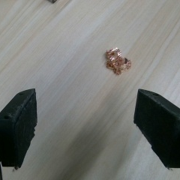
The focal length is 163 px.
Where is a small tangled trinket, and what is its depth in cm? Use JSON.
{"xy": [117, 61], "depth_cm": 14.8}
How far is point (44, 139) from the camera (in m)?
0.13
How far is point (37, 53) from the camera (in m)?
0.16
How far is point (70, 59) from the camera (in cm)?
15.2
